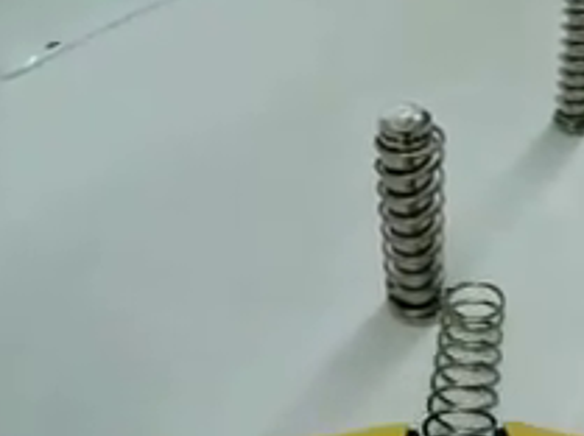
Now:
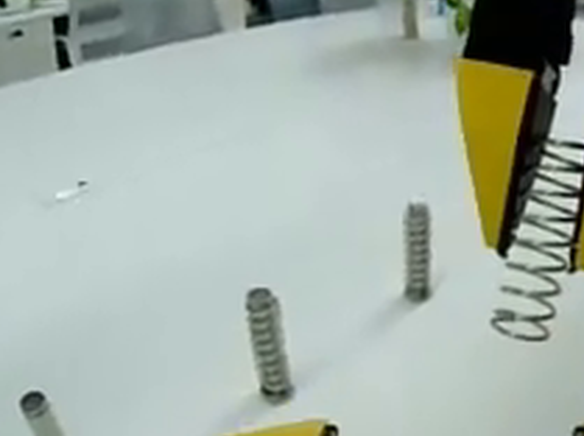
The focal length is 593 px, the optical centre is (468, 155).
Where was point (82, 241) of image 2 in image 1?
[53, 114]
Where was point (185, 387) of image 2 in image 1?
[243, 315]
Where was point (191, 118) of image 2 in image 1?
out of view
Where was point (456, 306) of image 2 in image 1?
out of view
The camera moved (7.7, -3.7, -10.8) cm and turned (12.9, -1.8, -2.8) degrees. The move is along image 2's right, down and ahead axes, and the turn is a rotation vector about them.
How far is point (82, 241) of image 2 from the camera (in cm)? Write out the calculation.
In image 1: (53, 114)
Lens distortion: too large to triangulate
Depth ≈ 37.0 cm
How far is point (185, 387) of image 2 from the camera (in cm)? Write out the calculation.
In image 1: (243, 315)
Lens distortion: too large to triangulate
Depth ≈ 25.1 cm
